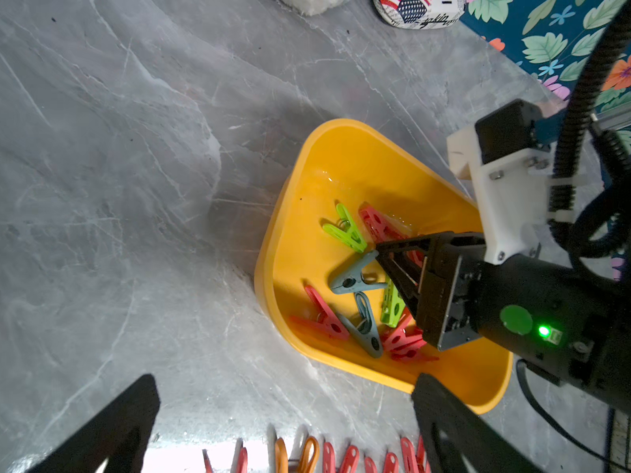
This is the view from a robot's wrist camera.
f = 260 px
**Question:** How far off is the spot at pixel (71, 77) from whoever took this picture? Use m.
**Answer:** Relative to the camera, the spot at pixel (71, 77) sits at a depth of 0.173 metres.

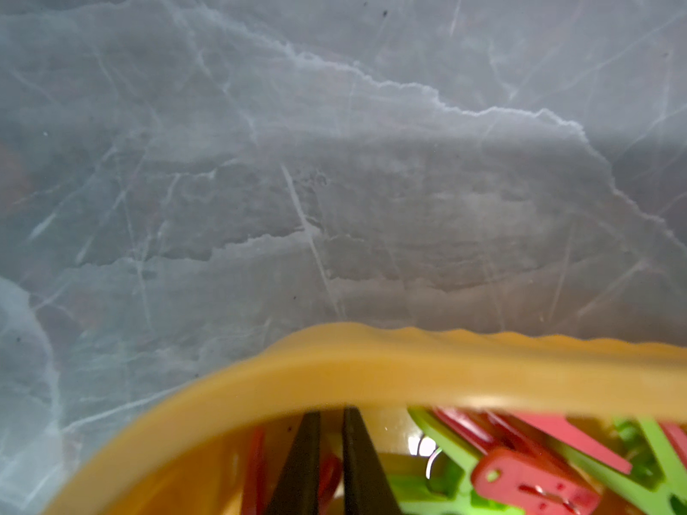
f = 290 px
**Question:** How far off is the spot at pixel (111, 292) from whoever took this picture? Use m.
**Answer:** Relative to the camera, the spot at pixel (111, 292) sits at a depth of 0.095 metres.

